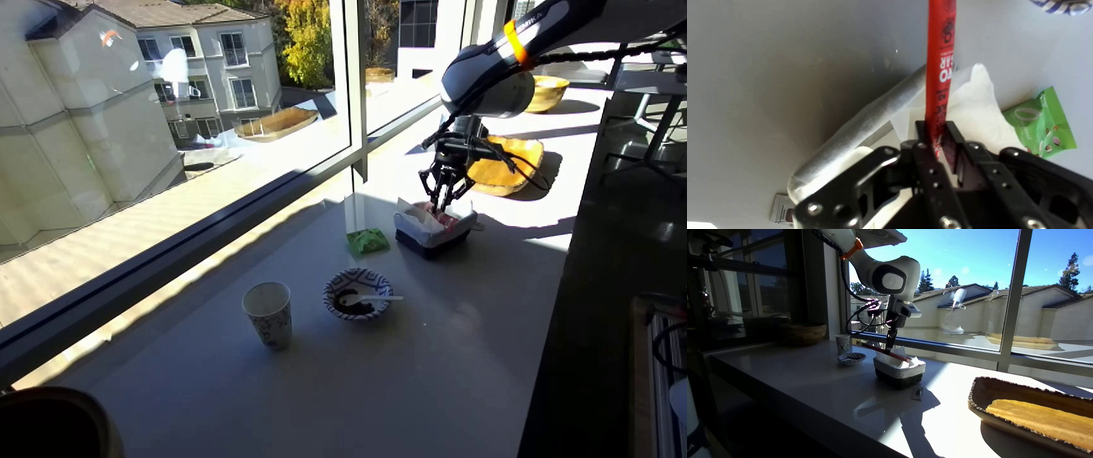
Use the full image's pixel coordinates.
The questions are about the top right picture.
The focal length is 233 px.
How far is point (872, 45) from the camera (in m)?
0.267
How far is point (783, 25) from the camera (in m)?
0.247
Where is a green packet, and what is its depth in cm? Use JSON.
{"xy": [1042, 122], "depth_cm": 30.2}
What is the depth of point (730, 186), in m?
0.262
